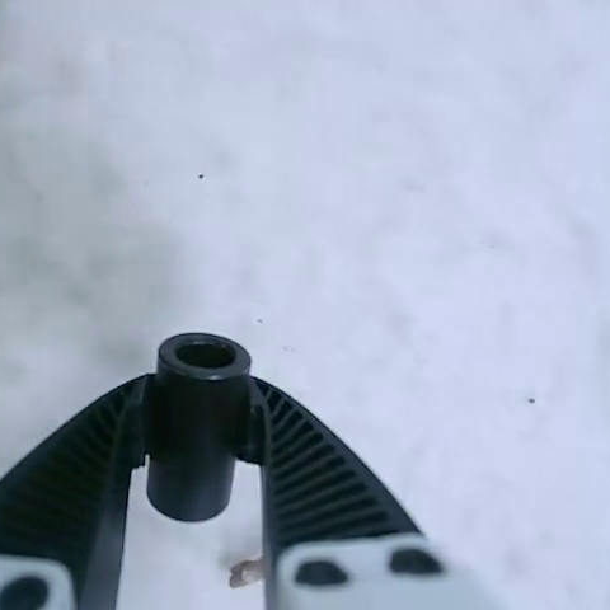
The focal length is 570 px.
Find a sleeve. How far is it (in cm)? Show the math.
Location: (198, 445)
Edges: (189, 521), (204, 333)
Span in pixels = √((204 - 189)² + (521 - 333)²) = 189 px
True span ≈ 4.1 cm
Distance from the camera = focal length × true span / span in pixels = 570 × 4.1 / 189 = 12.4 cm
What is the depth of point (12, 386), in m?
0.15
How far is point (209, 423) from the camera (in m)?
0.11
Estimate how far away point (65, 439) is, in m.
0.10
